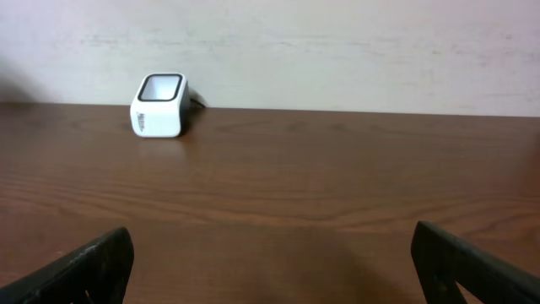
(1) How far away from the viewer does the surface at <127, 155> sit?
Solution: approximately 0.450 m
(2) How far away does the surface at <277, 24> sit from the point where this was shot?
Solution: approximately 0.521 m
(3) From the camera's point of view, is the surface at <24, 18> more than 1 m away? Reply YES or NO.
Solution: NO
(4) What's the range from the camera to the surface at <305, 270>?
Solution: approximately 0.268 m
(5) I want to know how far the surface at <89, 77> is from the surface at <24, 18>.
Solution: approximately 0.153 m
